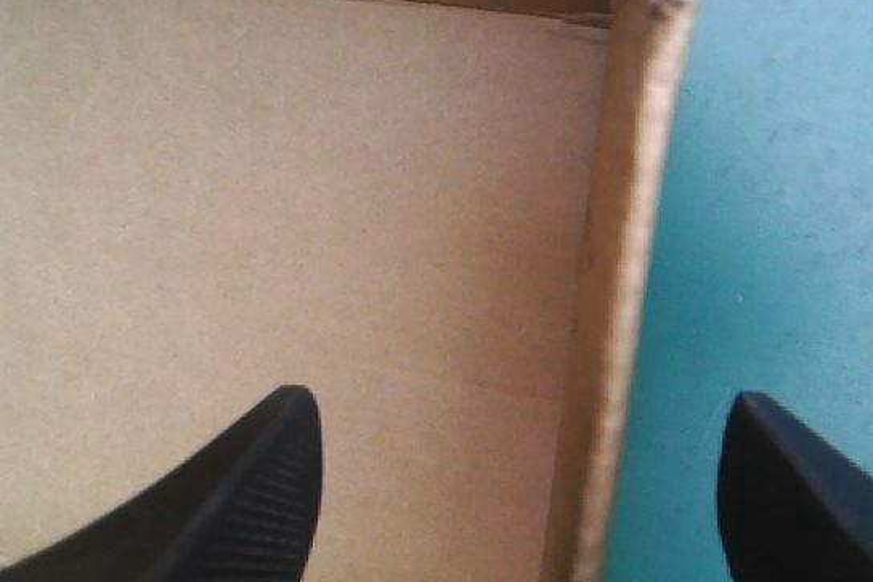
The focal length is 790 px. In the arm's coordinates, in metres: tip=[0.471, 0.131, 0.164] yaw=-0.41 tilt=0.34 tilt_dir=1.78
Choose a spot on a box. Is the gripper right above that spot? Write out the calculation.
Box: at (332, 138)
Where the gripper would land: (577, 342)
Error right in the picture ≈ -0.063 m
Error up in the picture ≈ 0.050 m
Picture right, in the arm's axes = (cos(yaw), sin(yaw)) = (cos(-0.41), sin(-0.41)) = (0.917, -0.399)
Picture up, in the arm's axes = (-sin(yaw), cos(yaw)) = (0.399, 0.917)
Move = error right × picture right + error up × picture up = -0.063 × (0.917, -0.399) + 0.050 × (0.399, 0.917) = (-0.038, 0.071) m
New position = tip + move = (0.471, 0.131) + (-0.038, 0.071) = (0.433, 0.202) m
Length of the move = √((-0.038)² + 0.071²) = 0.081 m
Lined up (within 0.02 m)? 0.081 ≥ 0.02, so no
